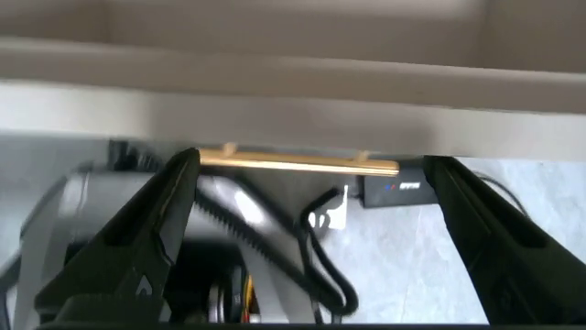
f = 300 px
1. What's the distance from my viewpoint to the spot at pixel (x=570, y=184), in millimeters?
677 millimetres
2. Which object lies further away from the lens, the spot at pixel (x=514, y=181) or the spot at pixel (x=245, y=187)?
the spot at pixel (x=514, y=181)
3. Taking depth into account, what's the distance between the spot at pixel (x=570, y=184) and the spot at pixel (x=287, y=178), in millimeters?
647 millimetres
4. How distant is the spot at pixel (x=514, y=181) from the spot at pixel (x=25, y=208), in millimeters?
1149 millimetres
